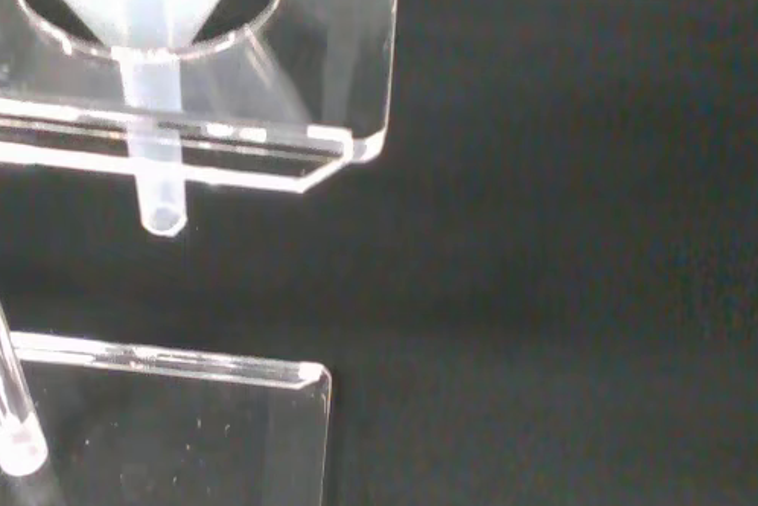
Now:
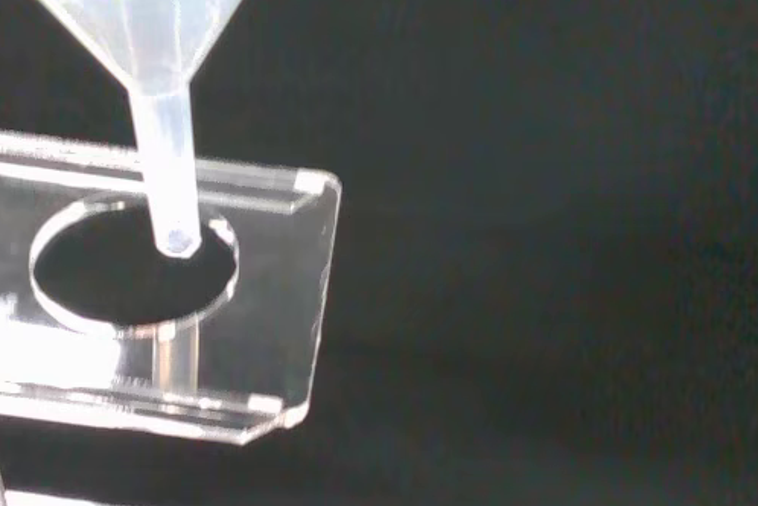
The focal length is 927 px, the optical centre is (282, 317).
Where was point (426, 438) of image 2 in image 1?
[464, 269]
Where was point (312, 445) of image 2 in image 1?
[339, 280]
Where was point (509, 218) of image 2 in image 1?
[546, 37]
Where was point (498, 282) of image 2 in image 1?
[537, 105]
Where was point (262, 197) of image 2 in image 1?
out of view
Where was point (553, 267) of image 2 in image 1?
[596, 87]
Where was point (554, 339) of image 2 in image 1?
[601, 163]
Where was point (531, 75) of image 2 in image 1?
out of view
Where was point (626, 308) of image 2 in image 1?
[678, 129]
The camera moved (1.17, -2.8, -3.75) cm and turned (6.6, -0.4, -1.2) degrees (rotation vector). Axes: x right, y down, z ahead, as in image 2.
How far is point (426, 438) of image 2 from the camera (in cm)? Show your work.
In image 1: (464, 269)
Lens distortion: small
With the camera's turn undone = (464, 269) rotated by (-6.6, 0.4, 1.2) degrees = (471, 380)
Parallax in y = 380 - 438 = -58 px
Pixels from centre = 380 - 317 = 63 px
Depth = (focal length * move down - pixels from centre * move ahead) / parallax = (927 * (-2.8) - 63 * (-3.75)) / (-58) = (-2595.6 - (-236.25)) / (-58) = -2359.35 / (-58) = 40.7 cm
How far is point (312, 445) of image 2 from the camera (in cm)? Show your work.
In image 1: (339, 280)
Lens distortion: small
With the camera's turn undone = (339, 280) rotated by (-6.6, 0.4, 1.2) degrees = (345, 388)
Parallax in y = 388 - 445 = -57 px
Pixels from centre = 388 - 317 = 71 px
Depth = (focal length * move down - pixels from centre * move ahead) / parallax = (927 * (-2.8) - 71 * (-3.75)) / (-57) = (-2595.6 - (-266.25)) / (-57) = -2329.35 / (-57) = 40.9 cm
